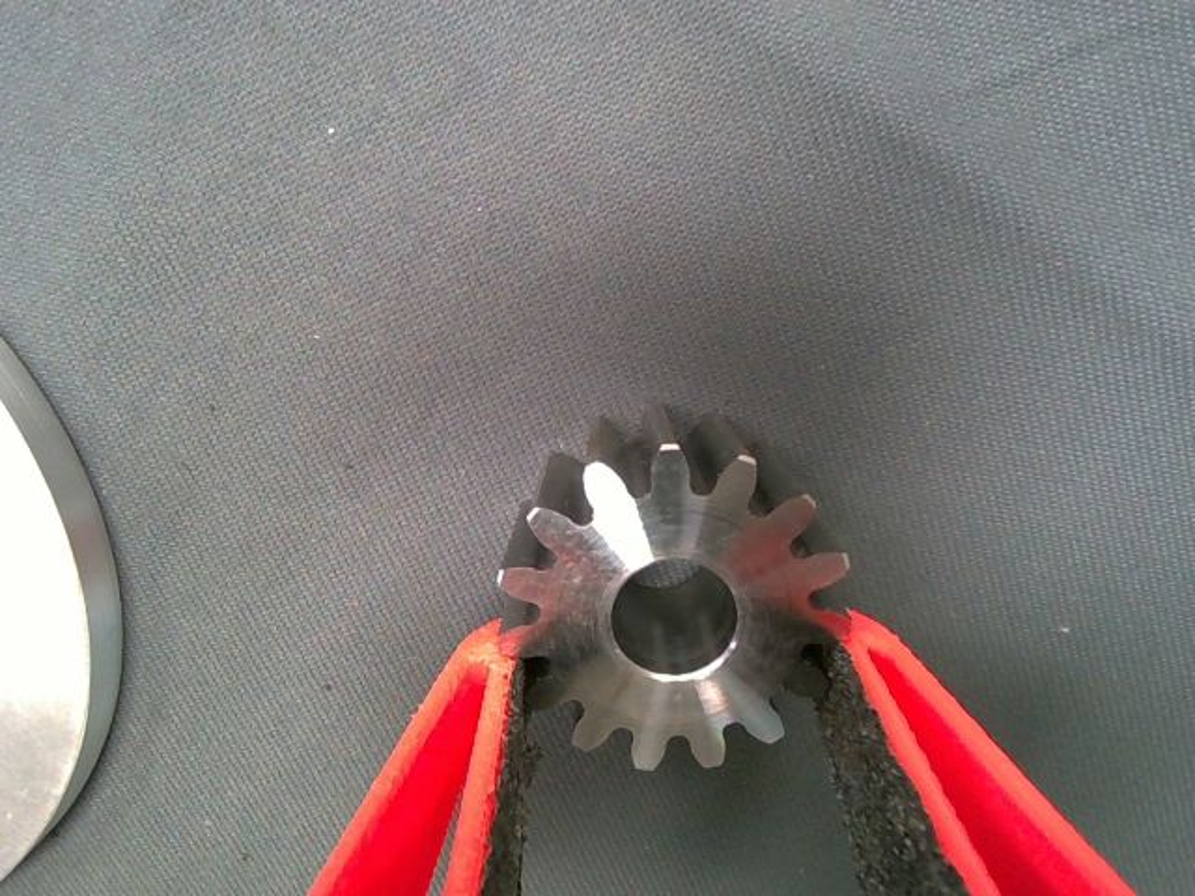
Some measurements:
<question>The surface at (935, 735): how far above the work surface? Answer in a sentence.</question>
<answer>Its height is 38 millimetres.</answer>
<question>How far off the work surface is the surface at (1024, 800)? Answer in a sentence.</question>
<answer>Its height is 47 millimetres.</answer>
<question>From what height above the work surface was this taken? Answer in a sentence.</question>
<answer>It's 100 millimetres up.</answer>
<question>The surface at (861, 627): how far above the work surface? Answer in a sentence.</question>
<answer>Its height is 24 millimetres.</answer>
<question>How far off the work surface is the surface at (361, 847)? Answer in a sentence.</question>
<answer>Its height is 48 millimetres.</answer>
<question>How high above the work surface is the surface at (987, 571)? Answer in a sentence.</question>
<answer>Its height is 0 millimetres.</answer>
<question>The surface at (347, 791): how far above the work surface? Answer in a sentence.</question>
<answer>Its height is 0 millimetres.</answer>
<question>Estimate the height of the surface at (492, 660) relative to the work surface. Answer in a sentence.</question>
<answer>Its height is 26 millimetres.</answer>
